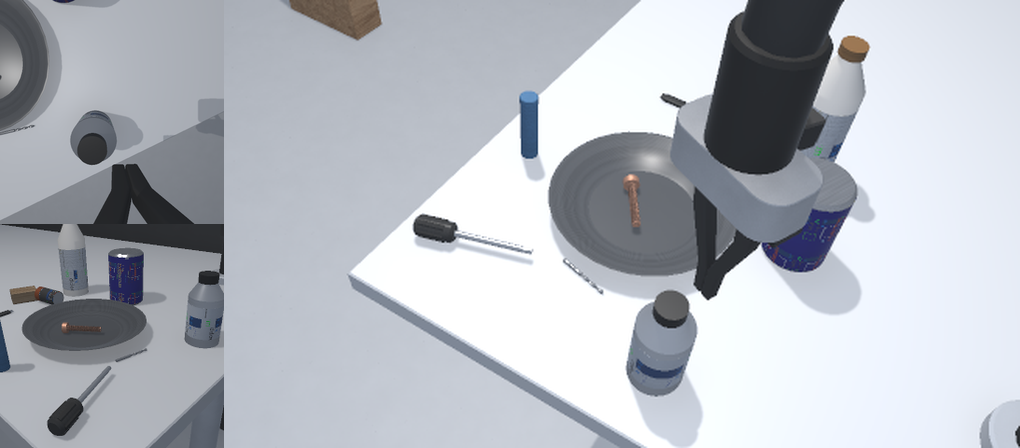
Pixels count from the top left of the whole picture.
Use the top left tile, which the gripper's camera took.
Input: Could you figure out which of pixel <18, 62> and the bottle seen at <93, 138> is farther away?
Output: pixel <18, 62>
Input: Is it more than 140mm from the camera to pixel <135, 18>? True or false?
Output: True
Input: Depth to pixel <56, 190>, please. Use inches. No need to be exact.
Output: 12
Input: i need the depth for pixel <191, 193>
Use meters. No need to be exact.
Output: 1.15
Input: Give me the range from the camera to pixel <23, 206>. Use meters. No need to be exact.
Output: 0.29
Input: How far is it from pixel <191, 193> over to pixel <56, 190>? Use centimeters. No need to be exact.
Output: 112
